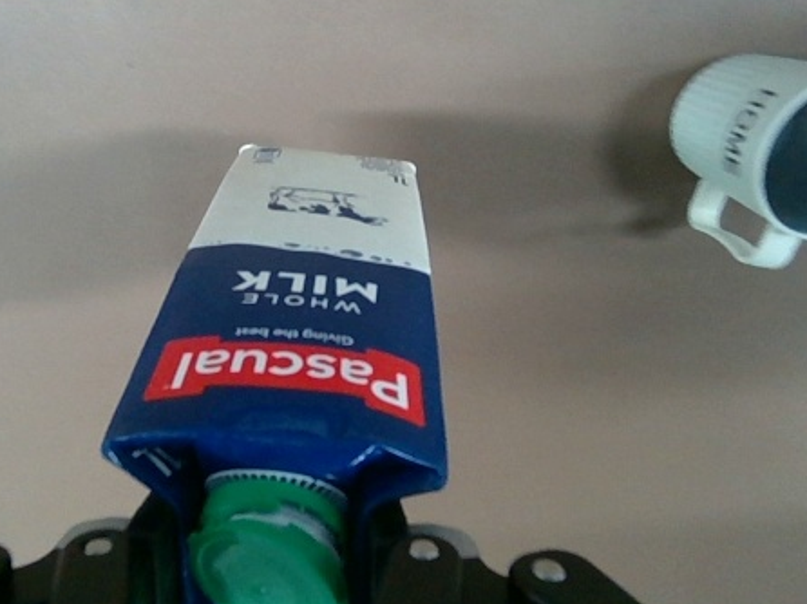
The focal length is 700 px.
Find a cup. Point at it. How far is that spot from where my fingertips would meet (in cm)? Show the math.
Where the fingertips would meet: pixel (280, 516), depth ≈ 16.4 cm
Cup: pixel (766, 152), depth ≈ 34.0 cm
Forward = object depth - fingertip depth = 34.0 - 16.4 = 17.6 cm
Right of the fingertips ≈ 22.7 cm
Down from the fingertips ≈ -11.1 cm
Distance = sqrt(forward^2 + right^2 + down^2) = sqrt(17.6^2 + 22.7^2 + (-11.1)^2) = 30.8 cm
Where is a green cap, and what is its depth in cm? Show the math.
Position in the image: (265, 547)
Edge pixels: (199, 583), (341, 563)
Apparent span = sqrt((341 - 199)^2 + (583 - 563)^2) = 143 px
Actual span ≈ 2.6 cm
Distance = focal length * actual span / apparent span = 700 * 2.6 / 143 = 12.7 cm
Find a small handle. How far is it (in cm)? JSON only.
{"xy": [775, 252], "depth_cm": 37.5}
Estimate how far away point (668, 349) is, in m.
0.480
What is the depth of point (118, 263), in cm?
45.2
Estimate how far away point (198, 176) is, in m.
0.431
